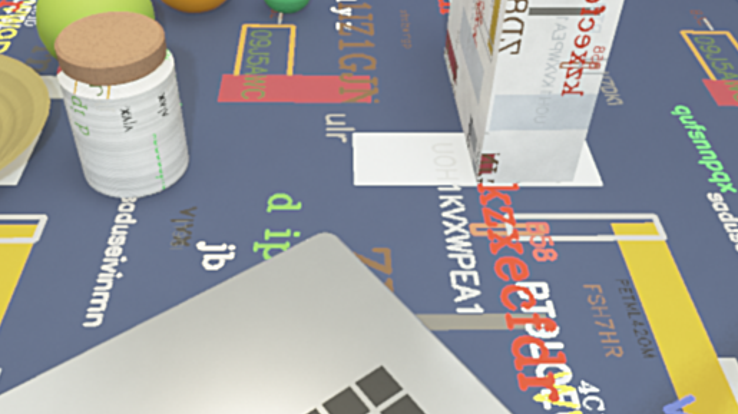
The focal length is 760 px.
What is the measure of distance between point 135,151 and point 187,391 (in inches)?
5.83

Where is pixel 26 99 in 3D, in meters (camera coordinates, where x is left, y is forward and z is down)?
(0.226, 0.507, -0.071)

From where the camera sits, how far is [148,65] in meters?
0.41

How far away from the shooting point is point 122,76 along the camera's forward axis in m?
0.40

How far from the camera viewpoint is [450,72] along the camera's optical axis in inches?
22.24

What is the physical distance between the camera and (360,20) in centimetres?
62.6

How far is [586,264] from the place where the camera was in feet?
1.44

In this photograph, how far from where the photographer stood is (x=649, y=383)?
382 millimetres

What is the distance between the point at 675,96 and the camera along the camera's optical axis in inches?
22.13

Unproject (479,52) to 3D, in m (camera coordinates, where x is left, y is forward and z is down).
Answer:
(-0.068, 0.464, -0.095)

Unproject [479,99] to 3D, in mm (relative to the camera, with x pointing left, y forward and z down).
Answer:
(-68, 468, -67)

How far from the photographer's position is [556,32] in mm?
409

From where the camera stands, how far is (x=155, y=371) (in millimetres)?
364
